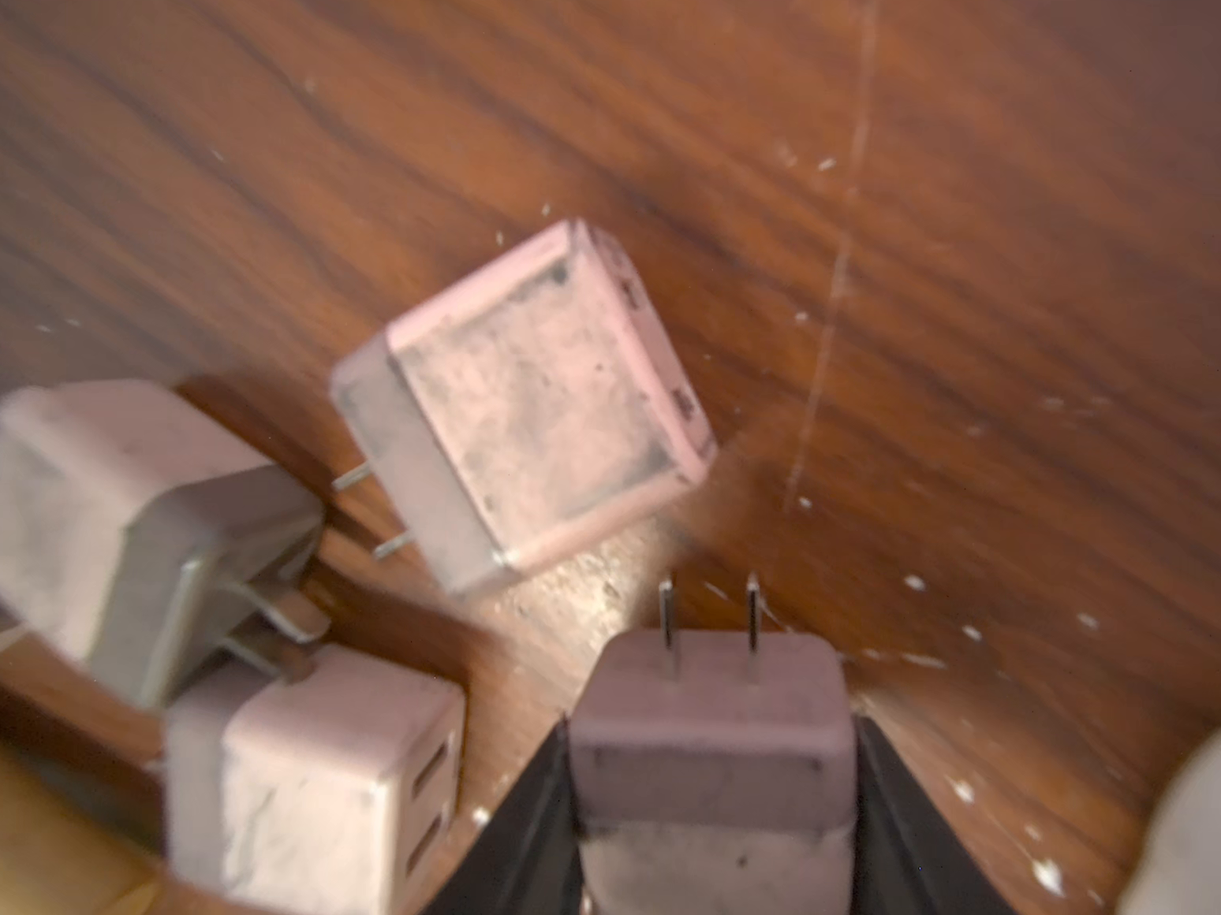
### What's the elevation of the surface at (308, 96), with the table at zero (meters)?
About 0.000 metres.

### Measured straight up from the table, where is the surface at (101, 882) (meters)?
About 0.016 metres.

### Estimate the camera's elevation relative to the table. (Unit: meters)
About 0.095 metres.

